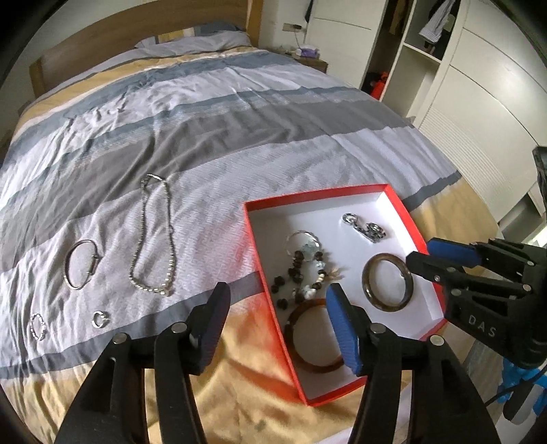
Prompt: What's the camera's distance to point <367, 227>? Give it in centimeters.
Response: 25.9

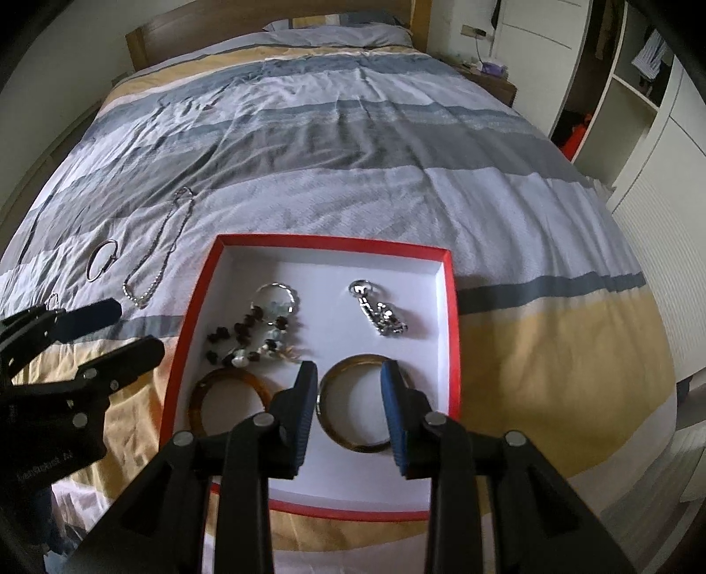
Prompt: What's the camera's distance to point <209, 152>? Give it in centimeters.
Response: 35.8

